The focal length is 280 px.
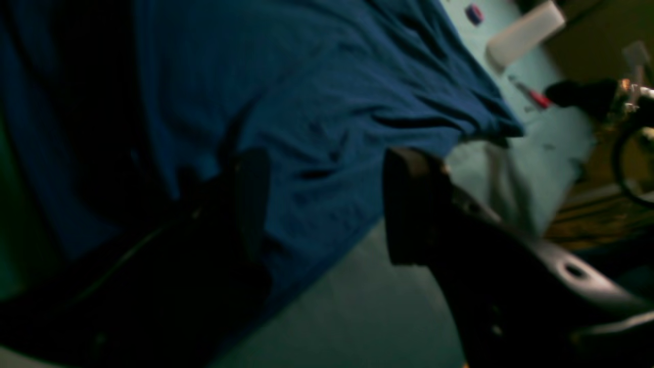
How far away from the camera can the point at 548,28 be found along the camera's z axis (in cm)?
57.5

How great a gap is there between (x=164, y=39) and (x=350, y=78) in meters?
0.180

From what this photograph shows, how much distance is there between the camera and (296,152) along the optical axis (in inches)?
9.26

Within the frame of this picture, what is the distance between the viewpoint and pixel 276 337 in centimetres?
17.8

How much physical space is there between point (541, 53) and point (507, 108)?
2.245 feet

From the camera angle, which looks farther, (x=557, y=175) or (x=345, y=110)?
(x=557, y=175)

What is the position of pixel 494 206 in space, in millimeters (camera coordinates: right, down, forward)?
(228, 28, 389)

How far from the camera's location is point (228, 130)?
20.7cm

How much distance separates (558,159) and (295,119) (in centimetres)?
65.4

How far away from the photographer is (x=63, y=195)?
0.145 metres

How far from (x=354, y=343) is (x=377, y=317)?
29 mm

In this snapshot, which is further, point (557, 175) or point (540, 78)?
point (540, 78)

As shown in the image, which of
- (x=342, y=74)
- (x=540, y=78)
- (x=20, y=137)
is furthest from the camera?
(x=540, y=78)

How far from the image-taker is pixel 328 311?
0.203m

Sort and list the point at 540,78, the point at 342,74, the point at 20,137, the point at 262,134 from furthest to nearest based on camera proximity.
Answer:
the point at 540,78 > the point at 342,74 > the point at 262,134 > the point at 20,137

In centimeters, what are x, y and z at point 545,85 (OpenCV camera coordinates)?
(61.8, -29.5, 79.6)

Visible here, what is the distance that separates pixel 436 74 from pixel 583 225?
77.7 cm

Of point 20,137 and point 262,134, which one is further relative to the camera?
point 262,134

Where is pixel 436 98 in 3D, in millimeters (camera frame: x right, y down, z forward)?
(145, -124, 387)

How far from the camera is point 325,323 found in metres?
0.198

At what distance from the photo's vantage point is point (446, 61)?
438mm

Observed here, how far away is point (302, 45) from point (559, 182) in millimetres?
597

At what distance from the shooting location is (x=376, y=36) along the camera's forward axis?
362 millimetres
